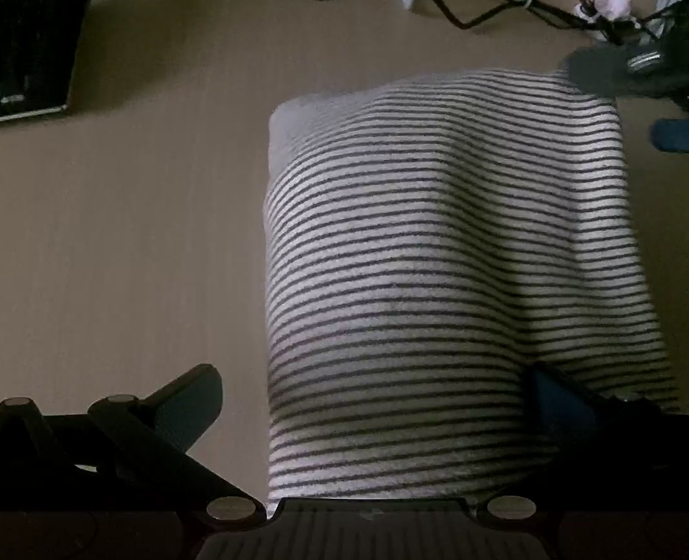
Operator: I'd like the distance from the camera to the table seen at (51, 248).
Robot: 18.3 cm.
Operator: I'd like the distance from the camera to the stripy cloth seen at (453, 267).
Robot: 13.8 cm.
Operator: I'd like the distance from the camera to the point at (468, 371).
Robot: 12.9 cm.
Operator: I'd like the distance from the camera to the point at (425, 355).
Robot: 13.0 cm.
Operator: I'd like the distance from the camera to the point at (486, 429).
Robot: 12.3 cm.
Operator: I'd like the distance from the camera to the point at (532, 323).
Robot: 14.2 cm.
